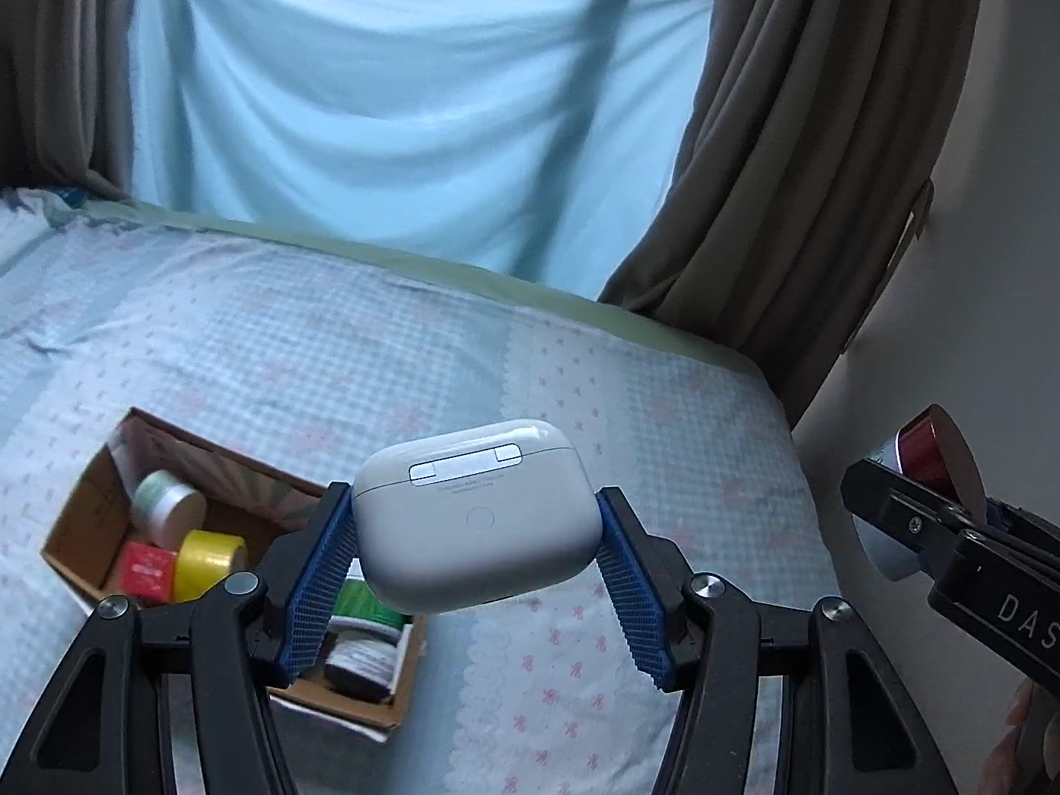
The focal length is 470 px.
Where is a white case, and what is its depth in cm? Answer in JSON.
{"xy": [478, 515], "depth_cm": 9.3}
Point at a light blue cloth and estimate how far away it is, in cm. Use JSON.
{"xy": [474, 100], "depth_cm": 79.7}
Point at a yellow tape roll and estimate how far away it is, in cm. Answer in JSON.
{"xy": [208, 556], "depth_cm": 28.9}
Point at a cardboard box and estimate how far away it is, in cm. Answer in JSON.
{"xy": [254, 501], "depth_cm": 38.7}
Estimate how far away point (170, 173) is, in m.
0.958
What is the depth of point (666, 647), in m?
0.060
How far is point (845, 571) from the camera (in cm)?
57.5
